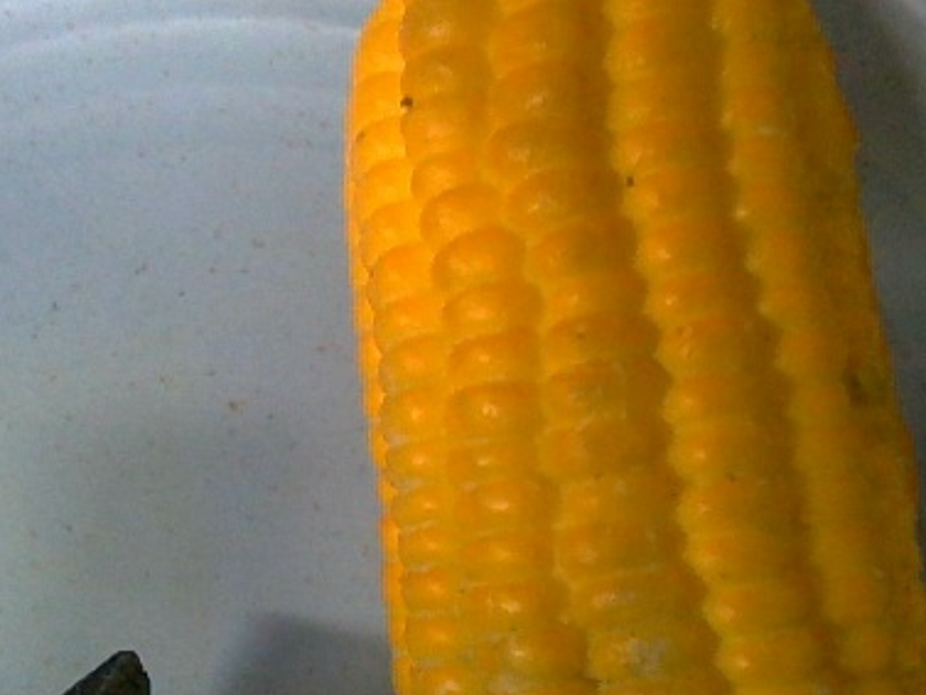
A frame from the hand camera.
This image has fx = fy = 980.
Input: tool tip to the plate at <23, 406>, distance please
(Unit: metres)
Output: The plate at <23, 406> is 0.071 metres away.
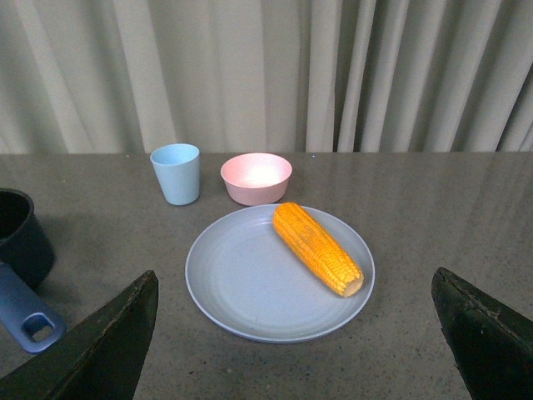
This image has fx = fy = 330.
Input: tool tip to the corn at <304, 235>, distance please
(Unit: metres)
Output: The corn at <304, 235> is 0.314 metres away.
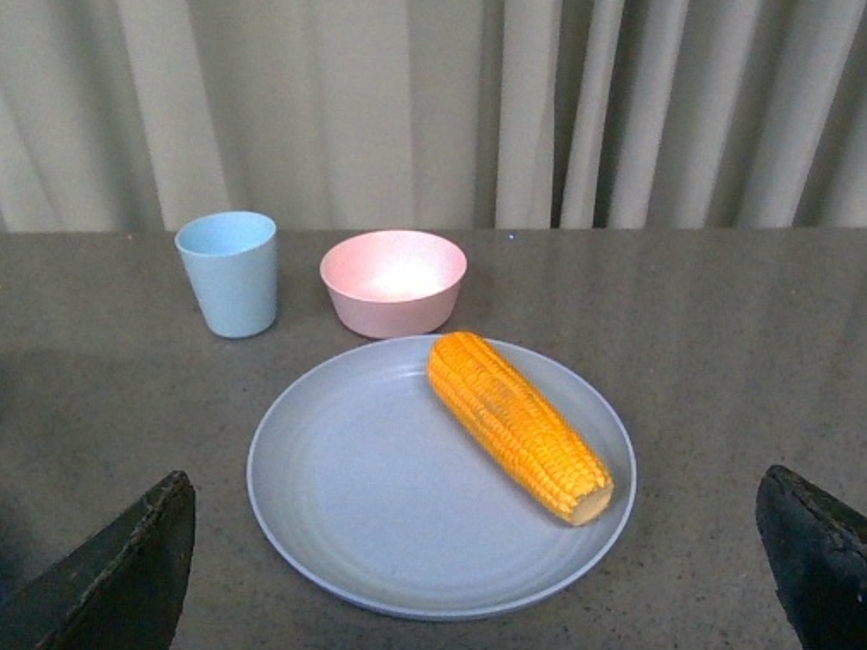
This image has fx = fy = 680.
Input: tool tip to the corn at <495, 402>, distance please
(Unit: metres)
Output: The corn at <495, 402> is 0.313 metres away.
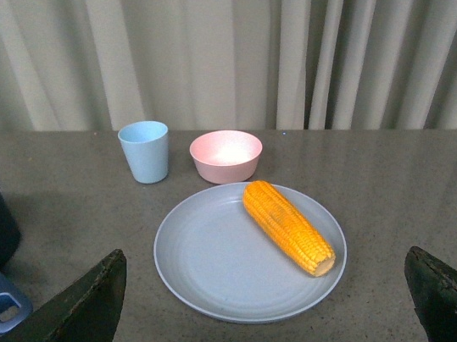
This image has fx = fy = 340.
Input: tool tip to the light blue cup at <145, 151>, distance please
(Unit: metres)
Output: The light blue cup at <145, 151> is 0.447 metres away.
